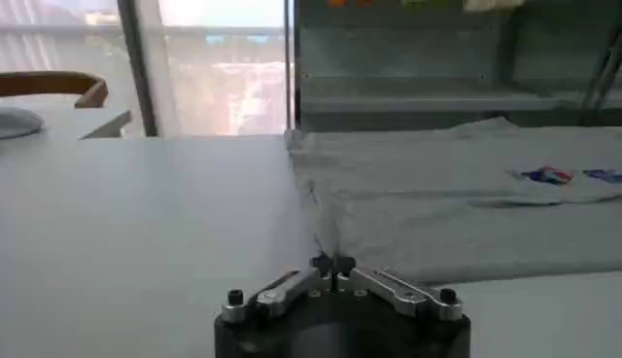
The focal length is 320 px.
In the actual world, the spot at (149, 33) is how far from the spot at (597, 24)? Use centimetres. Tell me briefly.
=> 171.9 cm or so.
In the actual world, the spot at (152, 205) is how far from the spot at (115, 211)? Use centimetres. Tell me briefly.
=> 3.2 cm or so.
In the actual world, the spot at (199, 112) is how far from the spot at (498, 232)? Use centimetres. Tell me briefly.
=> 158.6 cm or so.
